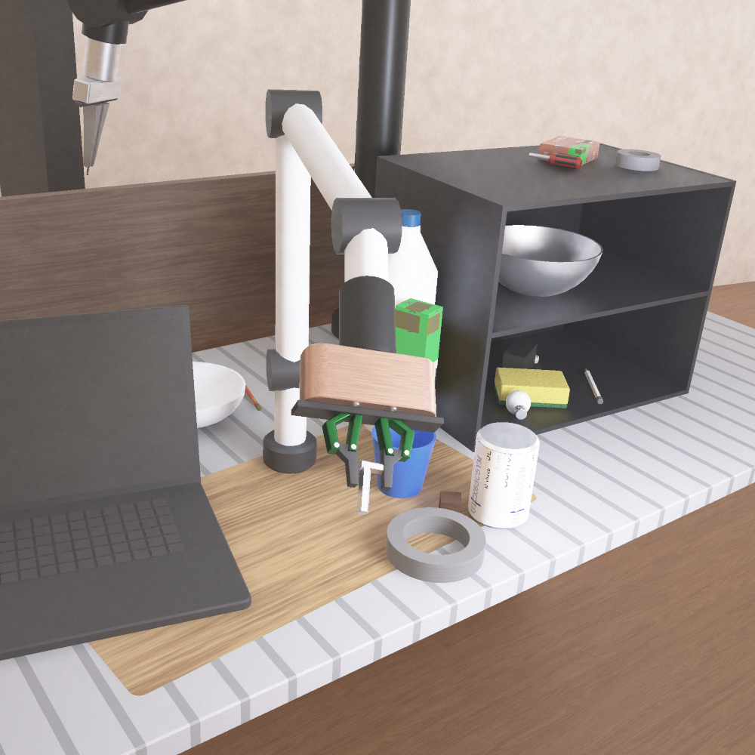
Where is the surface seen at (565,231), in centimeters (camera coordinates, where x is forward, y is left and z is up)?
(141.8, -28.9, 22.4)

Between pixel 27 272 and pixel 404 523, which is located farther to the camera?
pixel 27 272

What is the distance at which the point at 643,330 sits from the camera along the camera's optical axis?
5.058 ft

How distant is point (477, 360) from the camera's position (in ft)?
4.031

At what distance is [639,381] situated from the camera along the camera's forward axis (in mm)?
1506

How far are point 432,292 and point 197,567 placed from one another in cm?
48.0

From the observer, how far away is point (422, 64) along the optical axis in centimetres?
361.7

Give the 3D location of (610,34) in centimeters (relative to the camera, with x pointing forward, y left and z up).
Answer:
(394.1, -99.2, 146.2)

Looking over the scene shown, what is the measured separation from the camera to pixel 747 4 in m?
4.198

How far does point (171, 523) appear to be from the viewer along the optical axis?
1.056 meters

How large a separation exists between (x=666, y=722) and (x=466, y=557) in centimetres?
128.9

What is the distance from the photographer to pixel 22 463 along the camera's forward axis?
3.450 feet

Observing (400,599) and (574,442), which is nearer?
(400,599)

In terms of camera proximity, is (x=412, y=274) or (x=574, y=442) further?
(x=574, y=442)

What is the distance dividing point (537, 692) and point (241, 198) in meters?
1.293

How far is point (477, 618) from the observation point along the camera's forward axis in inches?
91.23

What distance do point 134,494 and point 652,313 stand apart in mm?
884
